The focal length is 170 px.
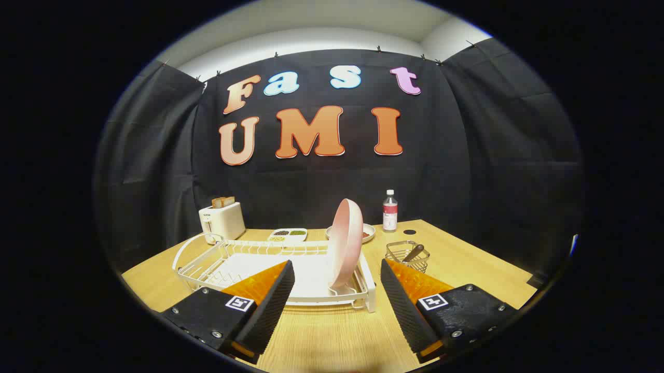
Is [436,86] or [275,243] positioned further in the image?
[436,86]

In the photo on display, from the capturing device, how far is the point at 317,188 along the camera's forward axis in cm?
82.3

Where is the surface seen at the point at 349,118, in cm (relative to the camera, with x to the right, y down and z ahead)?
(6.8, -43.4, 78.3)

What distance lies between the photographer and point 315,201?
0.830m

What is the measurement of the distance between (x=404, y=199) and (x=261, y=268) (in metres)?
0.735

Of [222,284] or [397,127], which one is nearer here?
[222,284]

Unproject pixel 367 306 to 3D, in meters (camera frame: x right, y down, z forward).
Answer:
(0.055, 0.227, 0.230)

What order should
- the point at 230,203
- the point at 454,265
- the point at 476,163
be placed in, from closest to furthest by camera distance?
1. the point at 454,265
2. the point at 230,203
3. the point at 476,163

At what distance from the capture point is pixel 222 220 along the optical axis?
0.509 m

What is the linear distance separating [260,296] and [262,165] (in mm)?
838

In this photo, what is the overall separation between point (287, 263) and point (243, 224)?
0.667 meters

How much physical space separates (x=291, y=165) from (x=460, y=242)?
826 millimetres

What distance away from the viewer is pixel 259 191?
0.826 m

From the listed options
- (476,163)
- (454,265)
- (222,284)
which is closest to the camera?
(222,284)

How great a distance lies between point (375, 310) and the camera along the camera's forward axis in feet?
0.766

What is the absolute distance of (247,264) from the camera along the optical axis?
39.1 cm

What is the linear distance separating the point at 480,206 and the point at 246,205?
132.1 centimetres

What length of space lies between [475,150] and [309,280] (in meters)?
1.065

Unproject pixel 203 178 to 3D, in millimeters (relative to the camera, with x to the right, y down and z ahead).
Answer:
(-801, -98, 799)

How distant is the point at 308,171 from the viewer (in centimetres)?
81.4

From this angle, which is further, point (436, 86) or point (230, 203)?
point (436, 86)

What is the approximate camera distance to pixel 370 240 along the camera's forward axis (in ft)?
2.019

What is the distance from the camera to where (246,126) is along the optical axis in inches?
30.79
